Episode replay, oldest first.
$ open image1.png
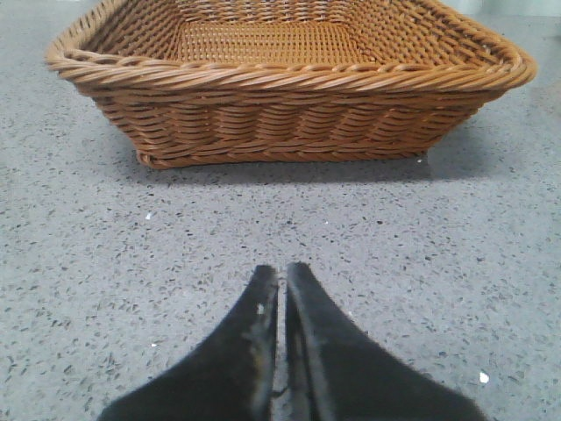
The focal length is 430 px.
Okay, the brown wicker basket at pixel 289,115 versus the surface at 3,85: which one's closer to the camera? the brown wicker basket at pixel 289,115
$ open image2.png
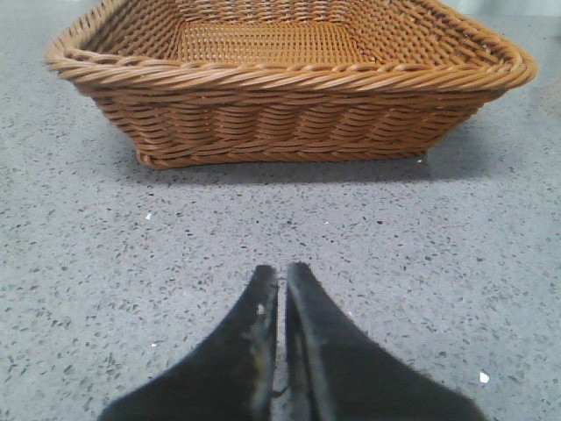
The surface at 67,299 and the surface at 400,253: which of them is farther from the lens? the surface at 400,253
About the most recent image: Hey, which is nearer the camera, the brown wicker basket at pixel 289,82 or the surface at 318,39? the brown wicker basket at pixel 289,82
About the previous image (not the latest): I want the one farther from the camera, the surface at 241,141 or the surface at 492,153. the surface at 492,153
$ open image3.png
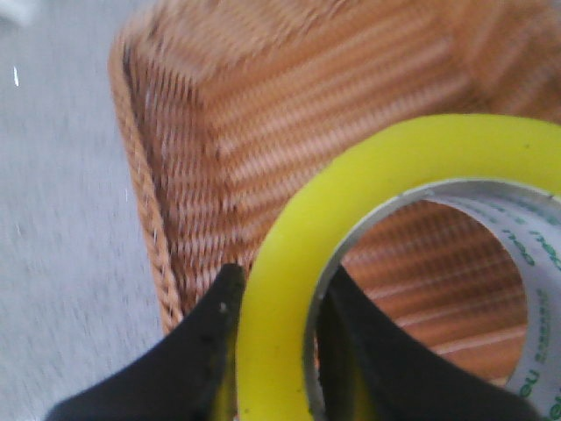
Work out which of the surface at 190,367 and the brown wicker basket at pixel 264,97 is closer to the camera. the surface at 190,367
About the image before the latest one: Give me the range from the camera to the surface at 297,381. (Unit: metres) approx. 0.085m
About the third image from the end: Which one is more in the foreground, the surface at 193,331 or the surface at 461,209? the surface at 193,331
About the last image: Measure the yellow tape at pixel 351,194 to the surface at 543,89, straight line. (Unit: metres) approx. 0.170m
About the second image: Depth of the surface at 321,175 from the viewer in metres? approx. 0.244m
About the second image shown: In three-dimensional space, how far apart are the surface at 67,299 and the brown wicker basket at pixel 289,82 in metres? approx. 0.126m
